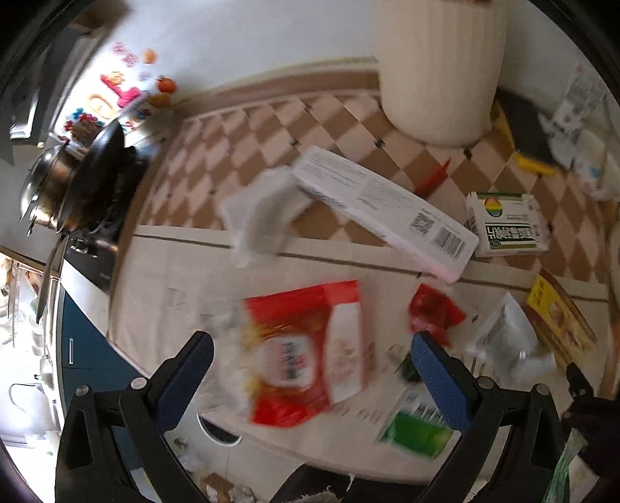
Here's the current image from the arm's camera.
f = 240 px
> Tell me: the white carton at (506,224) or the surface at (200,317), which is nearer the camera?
white carton at (506,224)
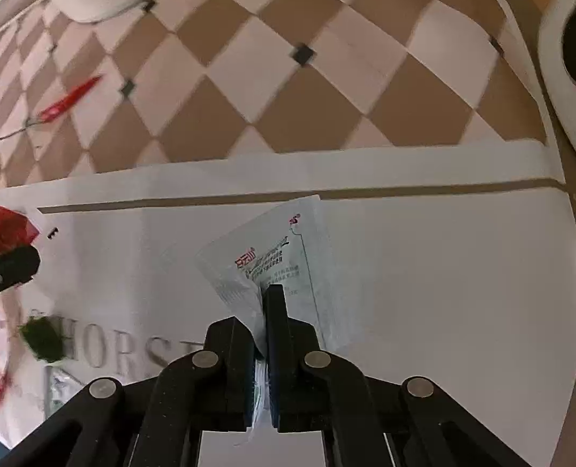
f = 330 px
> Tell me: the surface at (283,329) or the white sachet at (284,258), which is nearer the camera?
surface at (283,329)
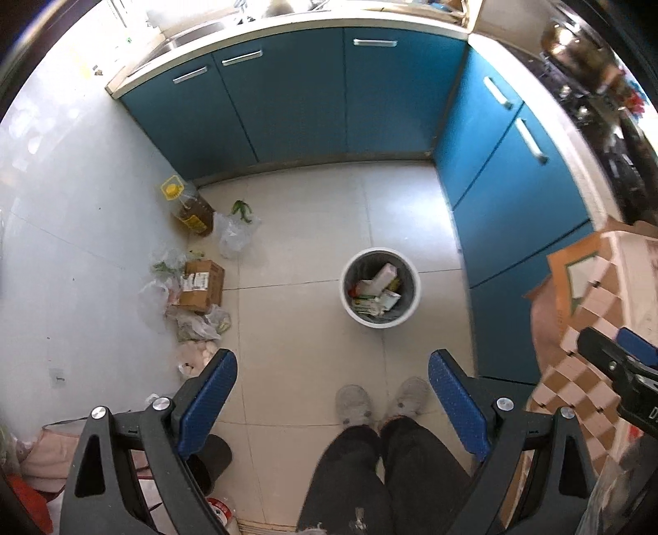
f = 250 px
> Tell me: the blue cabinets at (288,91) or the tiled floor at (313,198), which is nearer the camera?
blue cabinets
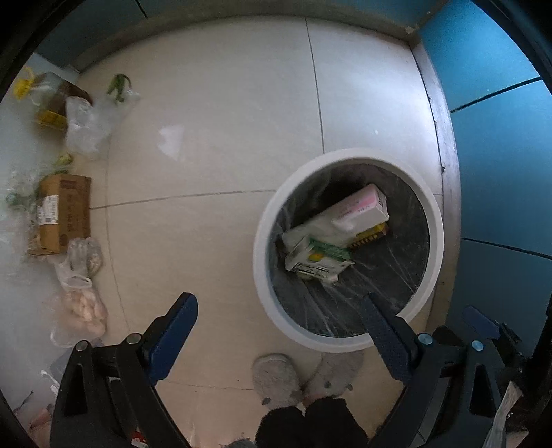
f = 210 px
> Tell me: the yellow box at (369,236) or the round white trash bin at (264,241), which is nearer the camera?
round white trash bin
